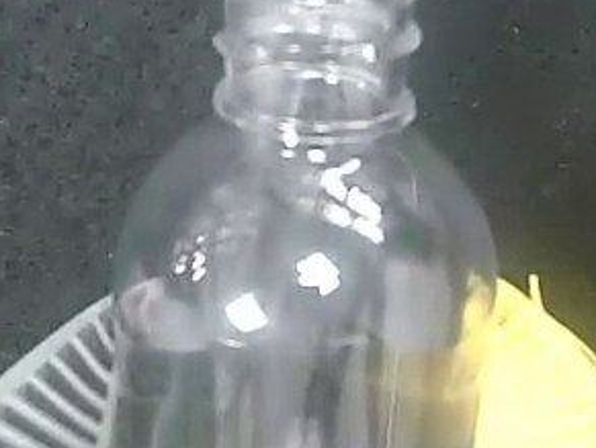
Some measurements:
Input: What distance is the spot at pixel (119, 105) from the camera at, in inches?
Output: That's 5.8in.
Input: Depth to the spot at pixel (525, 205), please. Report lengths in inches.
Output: Looks like 5.7in.
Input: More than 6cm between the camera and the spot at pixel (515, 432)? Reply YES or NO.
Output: YES.
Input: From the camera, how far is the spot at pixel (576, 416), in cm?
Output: About 10.2cm from the camera.
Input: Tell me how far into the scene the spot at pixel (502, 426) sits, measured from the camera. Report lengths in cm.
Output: About 10.2cm.
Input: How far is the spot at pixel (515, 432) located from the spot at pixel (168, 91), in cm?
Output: About 7.6cm, straight-line.
